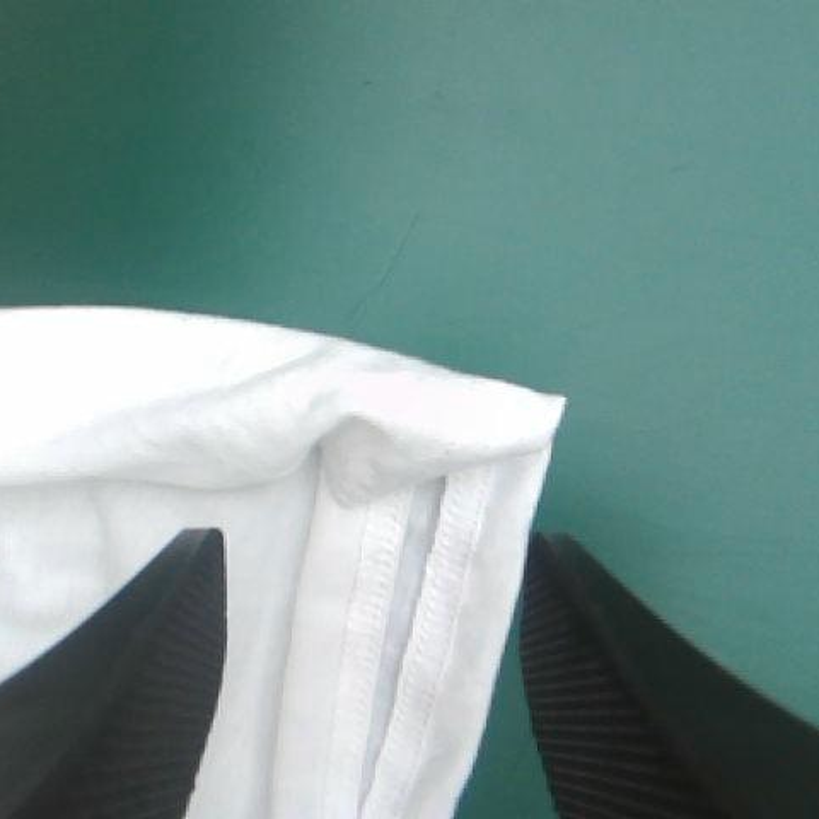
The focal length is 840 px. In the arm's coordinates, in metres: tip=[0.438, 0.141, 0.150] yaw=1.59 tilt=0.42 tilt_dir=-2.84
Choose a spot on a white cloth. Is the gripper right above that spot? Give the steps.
White cloth: at (16, 456)
Going straight down, the gripper lands at: (402, 531)
Offset right in the picture: about -0.086 m
Offset up in the picture: about 0.014 m
Picture right, in the arm's axes = (cos(yaw), sin(yaw)) = (cos(1.59), sin(1.59)) = (-0.019, 1.000)
Picture up, in the arm's axes = (-sin(yaw), cos(yaw)) = (-1.000, -0.019)
Move = offset right * picture right + offset up * picture up = -0.086 * (-0.019, 1.000) + 0.014 * (-1.000, -0.019) = (-0.012, -0.086) m
Goal = tip + move = (0.438, 0.141) + (-0.012, -0.086) = (0.426, 0.055) m
Distance to move = sqrt((-0.012)^2 + (-0.086)^2) = 0.087 m
Lined up (within 0.02 m)? 0.087 >= 0.02, so no
